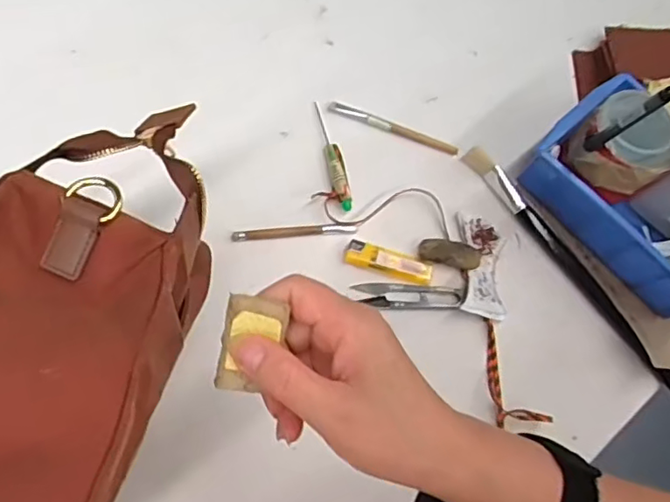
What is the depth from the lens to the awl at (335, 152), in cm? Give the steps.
Edges: (319, 105), (337, 205)
Physical size across the view ≈ 9.6 cm
Size in the image = sqrt((337 - 319)^2 + (205 - 105)^2) = 102 px
Focal length ≈ 590 px
Depth = focal length * physical size / size in the image = 590 * 9.6 / 102 = 55.5 cm
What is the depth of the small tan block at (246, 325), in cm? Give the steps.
Edges: (261, 296), (244, 392)
Physical size across the view ≈ 4.8 cm
Size in the image = sqrt((261 - 244)^2 + (392 - 296)^2) = 97 px
Depth = focal length * physical size / size in the image = 590 * 4.8 / 97 = 29.2 cm
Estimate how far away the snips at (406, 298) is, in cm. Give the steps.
Edges: (351, 294), (464, 294)
Physical size across the view ≈ 9.9 cm
Size in the image = 464 - 351 = 113 px
Depth = focal length * physical size / size in the image = 590 * 9.9 / 113 = 51.7 cm
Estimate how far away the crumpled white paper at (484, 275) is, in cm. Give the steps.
Edges: (480, 217), (482, 319)
Physical size across the view ≈ 9.1 cm
Size in the image = sqrt((482 - 480)^2 + (319 - 217)^2) = 102 px
Depth = focal length * physical size / size in the image = 590 * 9.1 / 102 = 52.6 cm
